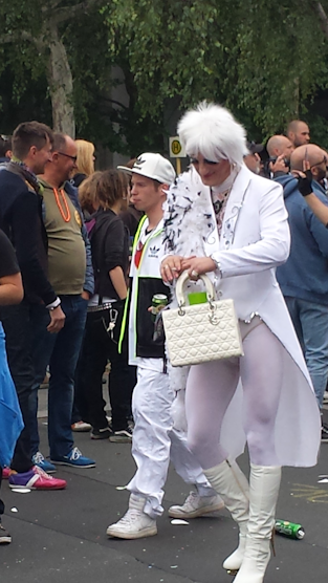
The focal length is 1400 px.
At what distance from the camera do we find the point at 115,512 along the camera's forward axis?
7.58 metres

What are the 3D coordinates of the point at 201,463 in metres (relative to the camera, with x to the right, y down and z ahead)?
(0.16, 0.75, 6.04)

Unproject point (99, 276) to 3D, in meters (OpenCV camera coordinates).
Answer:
(-0.46, -0.11, 9.86)

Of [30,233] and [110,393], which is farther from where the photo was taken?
[110,393]

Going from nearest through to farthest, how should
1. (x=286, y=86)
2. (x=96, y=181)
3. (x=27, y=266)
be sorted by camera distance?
(x=27, y=266), (x=96, y=181), (x=286, y=86)

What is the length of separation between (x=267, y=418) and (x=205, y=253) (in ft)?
2.45

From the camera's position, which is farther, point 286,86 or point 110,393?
point 286,86

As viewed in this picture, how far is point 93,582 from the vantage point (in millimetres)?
6144

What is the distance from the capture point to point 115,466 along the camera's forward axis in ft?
29.1

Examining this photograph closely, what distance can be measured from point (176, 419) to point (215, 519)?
29.3 inches

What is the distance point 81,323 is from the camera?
8.73 meters

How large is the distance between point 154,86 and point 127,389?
3243 centimetres

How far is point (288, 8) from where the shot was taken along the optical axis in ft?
80.1

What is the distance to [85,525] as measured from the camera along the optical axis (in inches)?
286

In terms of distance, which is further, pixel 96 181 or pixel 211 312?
pixel 96 181

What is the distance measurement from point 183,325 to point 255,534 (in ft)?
3.21

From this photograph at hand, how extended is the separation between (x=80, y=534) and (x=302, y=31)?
18.3 m

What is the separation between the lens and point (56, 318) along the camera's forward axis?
26.3 ft

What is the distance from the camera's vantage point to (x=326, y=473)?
27.9 ft

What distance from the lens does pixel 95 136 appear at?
142ft

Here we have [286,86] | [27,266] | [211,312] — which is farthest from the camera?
[286,86]

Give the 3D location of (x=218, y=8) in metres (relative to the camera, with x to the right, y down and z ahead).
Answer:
(0.98, -5.05, 25.05)

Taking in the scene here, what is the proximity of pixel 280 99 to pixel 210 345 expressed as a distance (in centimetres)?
2392
